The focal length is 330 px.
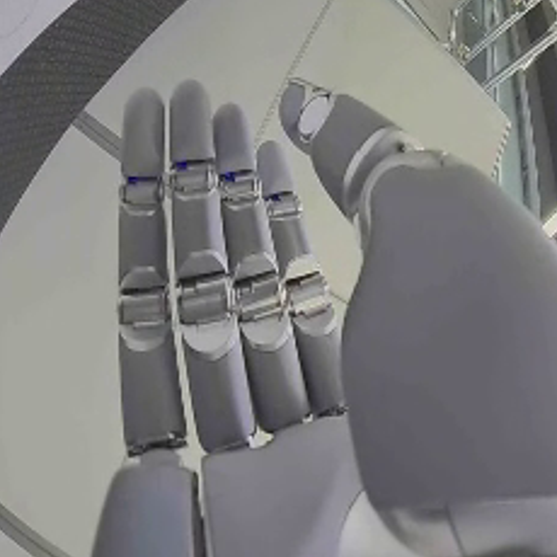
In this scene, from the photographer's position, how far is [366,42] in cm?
119.6

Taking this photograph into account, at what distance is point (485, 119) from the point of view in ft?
4.201

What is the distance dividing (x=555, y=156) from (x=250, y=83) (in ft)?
8.561

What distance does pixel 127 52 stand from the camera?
379 millimetres

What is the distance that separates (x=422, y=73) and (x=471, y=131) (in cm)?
34.6

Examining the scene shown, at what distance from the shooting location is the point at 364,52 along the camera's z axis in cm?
120.9

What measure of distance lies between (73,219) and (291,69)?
0.912 meters

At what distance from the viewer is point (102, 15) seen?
0.909 ft

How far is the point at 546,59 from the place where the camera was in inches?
84.60

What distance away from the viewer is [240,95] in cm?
124.5

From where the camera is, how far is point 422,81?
4.053ft

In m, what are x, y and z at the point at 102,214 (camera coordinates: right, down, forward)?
(-0.518, -0.131, 0.907)

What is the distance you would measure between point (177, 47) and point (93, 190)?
1.870 ft

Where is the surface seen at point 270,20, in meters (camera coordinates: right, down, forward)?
(-0.073, -0.812, 1.156)

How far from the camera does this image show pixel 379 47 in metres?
1.199

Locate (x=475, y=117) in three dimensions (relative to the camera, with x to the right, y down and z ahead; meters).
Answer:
(0.922, -0.612, 1.278)
